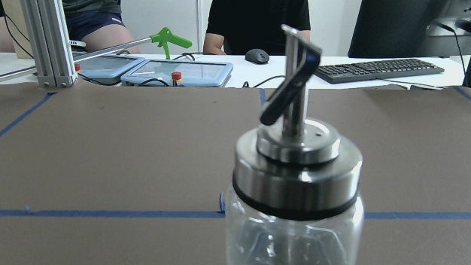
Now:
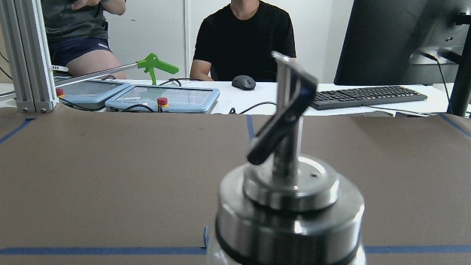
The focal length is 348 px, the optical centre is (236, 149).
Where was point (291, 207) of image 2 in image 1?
[298, 160]
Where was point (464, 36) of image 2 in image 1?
out of view
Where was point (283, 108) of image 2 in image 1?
[291, 75]
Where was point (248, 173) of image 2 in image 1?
[261, 133]
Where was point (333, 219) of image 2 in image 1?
[334, 170]
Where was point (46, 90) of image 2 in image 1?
[65, 65]
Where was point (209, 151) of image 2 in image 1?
[223, 124]
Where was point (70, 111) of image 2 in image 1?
[88, 86]
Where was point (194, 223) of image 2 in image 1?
[210, 190]
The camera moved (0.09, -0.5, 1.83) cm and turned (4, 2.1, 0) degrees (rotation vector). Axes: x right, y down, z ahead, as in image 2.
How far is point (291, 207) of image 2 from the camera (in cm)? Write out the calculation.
In image 1: (298, 160)
Lens distortion: small
Corrected for the turn = (298, 160) rotated by (-4, -2.1, 0) degrees = (285, 184)
Disparity in y = 184 - 207 = -23 px
Pixels from centre = 184 - 149 = 35 px
Depth = (focal length × move down - pixels from centre × move ahead) / disparity = (348 × (-0.5) - 35 × 1.83) / (-23) = (-174 - 64.05) / (-23) = -238.05 / (-23) = 10.3 cm
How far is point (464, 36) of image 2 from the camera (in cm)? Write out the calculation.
In image 1: out of view, so can't triangulate
Depth by eye ≈ 82.0 cm
